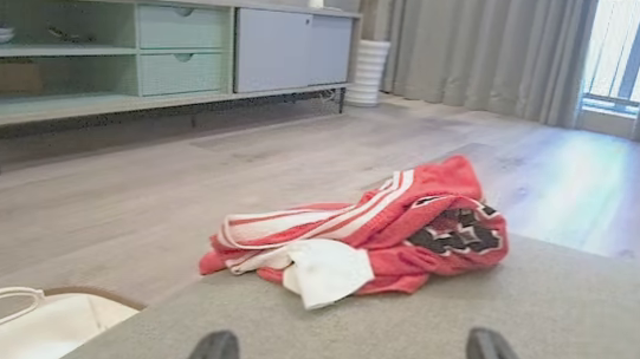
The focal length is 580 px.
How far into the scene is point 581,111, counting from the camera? It's 146 in away.
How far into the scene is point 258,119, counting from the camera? It's 114 in away.
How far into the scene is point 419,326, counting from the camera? It's 14 in away.
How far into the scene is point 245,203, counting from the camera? It's 68 in away.
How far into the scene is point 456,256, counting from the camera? It's 16 in away.
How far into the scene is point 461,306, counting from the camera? It's 15 in away.
